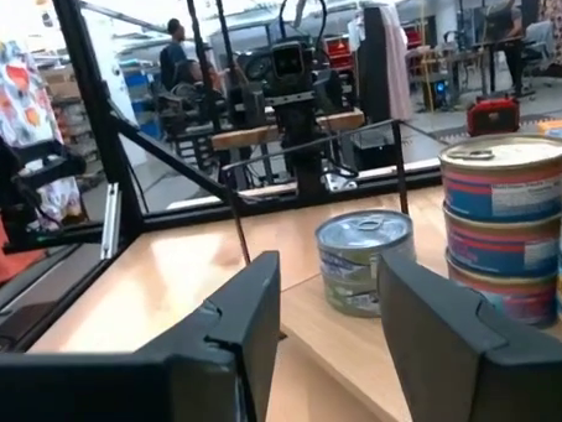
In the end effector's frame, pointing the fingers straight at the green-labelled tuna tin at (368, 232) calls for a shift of 2 inches right and 4 inches down.
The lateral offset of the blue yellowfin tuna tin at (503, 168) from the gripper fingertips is 5 inches right.
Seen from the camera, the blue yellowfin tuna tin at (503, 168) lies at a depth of 10 inches.
